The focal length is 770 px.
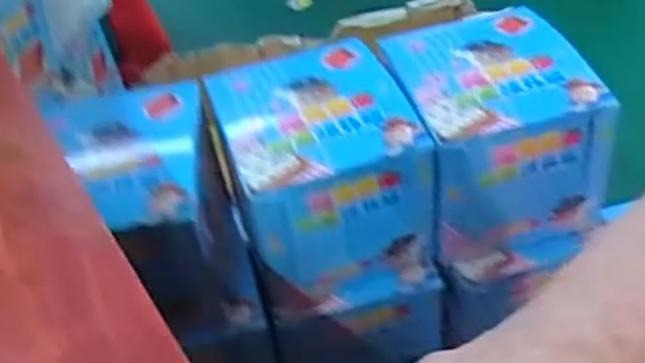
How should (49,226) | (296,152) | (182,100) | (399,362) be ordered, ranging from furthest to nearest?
(399,362) → (182,100) → (296,152) → (49,226)

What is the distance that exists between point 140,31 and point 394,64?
1003 millimetres

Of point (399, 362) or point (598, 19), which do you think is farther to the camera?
point (598, 19)

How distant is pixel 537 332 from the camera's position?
0.767 ft

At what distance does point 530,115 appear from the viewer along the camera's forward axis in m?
0.58

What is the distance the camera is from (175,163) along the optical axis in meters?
0.57

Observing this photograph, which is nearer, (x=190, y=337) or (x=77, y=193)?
(x=77, y=193)

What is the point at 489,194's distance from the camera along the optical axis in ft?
2.01

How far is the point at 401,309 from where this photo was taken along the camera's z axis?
65.3 cm

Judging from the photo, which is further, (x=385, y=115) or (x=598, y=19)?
(x=598, y=19)

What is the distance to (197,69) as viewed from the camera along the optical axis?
1115 millimetres

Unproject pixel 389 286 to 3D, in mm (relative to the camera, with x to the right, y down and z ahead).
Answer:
(56, 88, 646)

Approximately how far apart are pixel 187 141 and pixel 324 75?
12.5 centimetres

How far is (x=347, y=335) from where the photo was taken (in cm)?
66.5

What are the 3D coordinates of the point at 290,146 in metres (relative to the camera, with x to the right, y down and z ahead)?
(-0.024, -0.026, 0.576)

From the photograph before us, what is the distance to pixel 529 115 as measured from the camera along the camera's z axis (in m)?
0.58

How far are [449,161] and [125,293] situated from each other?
33.9 centimetres

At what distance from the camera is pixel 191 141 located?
0.61 m

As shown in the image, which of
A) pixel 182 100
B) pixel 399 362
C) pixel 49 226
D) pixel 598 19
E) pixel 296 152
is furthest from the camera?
pixel 598 19

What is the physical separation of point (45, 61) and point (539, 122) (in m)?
0.55

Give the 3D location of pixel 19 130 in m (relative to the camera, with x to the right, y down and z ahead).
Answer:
(-0.145, -0.024, 0.369)

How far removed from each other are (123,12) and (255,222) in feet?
3.42

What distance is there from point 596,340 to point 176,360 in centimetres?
13.8
